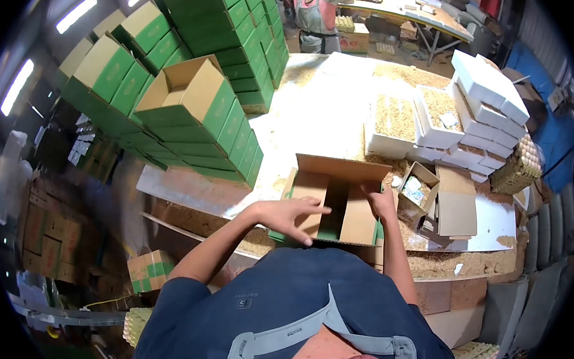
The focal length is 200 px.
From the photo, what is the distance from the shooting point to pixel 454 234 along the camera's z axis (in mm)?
533

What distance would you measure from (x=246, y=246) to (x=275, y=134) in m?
0.57

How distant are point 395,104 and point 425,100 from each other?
0.14 meters

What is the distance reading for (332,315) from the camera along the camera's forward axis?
0.607 ft

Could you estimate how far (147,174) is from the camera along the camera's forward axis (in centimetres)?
100.5

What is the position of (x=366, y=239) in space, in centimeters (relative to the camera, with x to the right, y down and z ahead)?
(20.5, 15.5, 46.6)

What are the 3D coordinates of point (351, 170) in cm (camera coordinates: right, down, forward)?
(15.9, -2.2, 47.2)

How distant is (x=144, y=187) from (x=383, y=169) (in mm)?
1195

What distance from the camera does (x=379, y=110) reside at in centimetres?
69.8

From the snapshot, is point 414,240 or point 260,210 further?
point 414,240

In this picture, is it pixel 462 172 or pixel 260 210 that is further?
pixel 462 172

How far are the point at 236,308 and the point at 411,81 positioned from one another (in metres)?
1.40

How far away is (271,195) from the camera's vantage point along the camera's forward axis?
2.766ft

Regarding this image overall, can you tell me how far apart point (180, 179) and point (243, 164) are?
1.510ft

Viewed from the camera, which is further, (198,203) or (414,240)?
(198,203)

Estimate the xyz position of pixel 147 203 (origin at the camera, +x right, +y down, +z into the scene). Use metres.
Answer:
(-1.472, 0.257, 1.697)

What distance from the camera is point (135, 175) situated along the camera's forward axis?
1.66m

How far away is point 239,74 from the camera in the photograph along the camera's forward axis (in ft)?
2.43

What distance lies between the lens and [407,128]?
0.64m

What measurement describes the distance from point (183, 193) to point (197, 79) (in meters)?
0.65

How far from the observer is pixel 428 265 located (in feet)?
2.18
